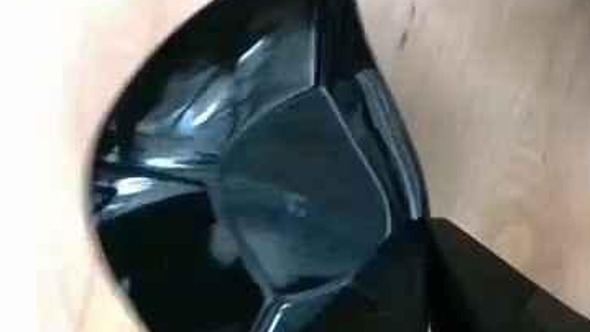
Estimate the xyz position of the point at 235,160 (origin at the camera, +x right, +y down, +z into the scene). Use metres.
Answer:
(-0.011, -0.001, 0.108)

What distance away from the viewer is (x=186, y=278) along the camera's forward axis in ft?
0.380

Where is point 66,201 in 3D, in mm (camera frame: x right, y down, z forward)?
(-62, 10, 155)

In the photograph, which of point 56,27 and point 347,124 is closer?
point 347,124

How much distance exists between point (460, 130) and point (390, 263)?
5.7 centimetres

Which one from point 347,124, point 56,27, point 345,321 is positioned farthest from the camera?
point 56,27

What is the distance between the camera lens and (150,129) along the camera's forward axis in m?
0.111

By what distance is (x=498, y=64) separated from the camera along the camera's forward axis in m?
0.123

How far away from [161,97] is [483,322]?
7.4cm

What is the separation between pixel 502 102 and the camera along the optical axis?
125mm

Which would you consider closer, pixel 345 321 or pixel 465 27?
pixel 345 321

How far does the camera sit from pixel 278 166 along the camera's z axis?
0.107m

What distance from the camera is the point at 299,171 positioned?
106 millimetres

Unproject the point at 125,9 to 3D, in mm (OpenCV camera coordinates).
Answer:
(-43, -40, 140)

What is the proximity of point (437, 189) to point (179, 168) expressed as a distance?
2.49 inches

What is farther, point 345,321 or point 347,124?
point 347,124

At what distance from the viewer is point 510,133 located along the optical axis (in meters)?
0.126

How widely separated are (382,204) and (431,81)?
0.040 meters

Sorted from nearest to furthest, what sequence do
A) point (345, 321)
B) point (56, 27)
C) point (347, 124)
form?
point (345, 321)
point (347, 124)
point (56, 27)

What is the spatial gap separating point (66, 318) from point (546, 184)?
138mm

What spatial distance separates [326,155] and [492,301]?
46 mm

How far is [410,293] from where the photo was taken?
0.244ft

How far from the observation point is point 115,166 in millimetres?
114
